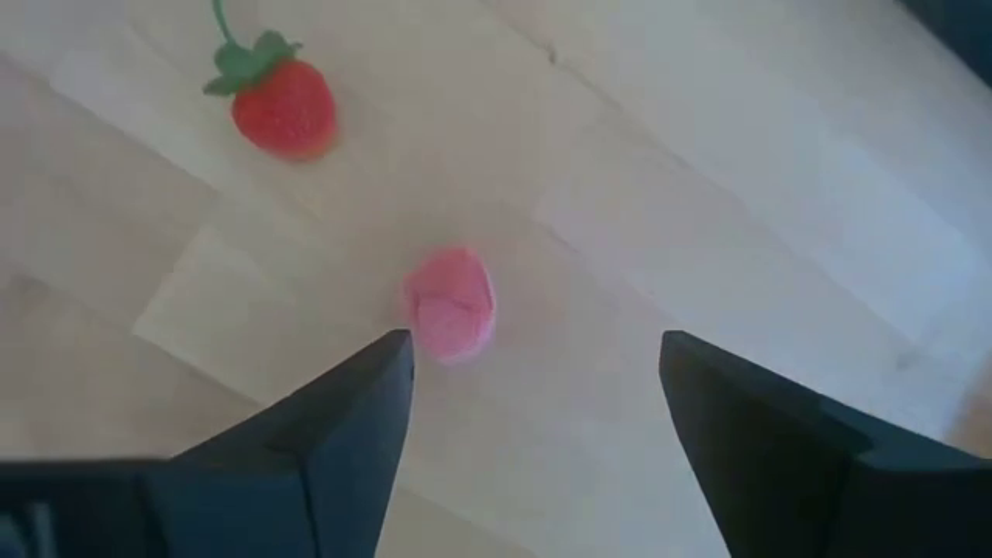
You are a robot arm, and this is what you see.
### If a divider were set up midway between the pinker pc seen at (450,303) and the strawberry seen at (285,103), which compartment would the strawberry seen at (285,103) end up in, from the camera's view: left or right?
left

### Which edge of the image, right or left, should be trimmed inward to remove the pinker pc seen at (450,303) while keeping the strawberry seen at (285,103)?
right

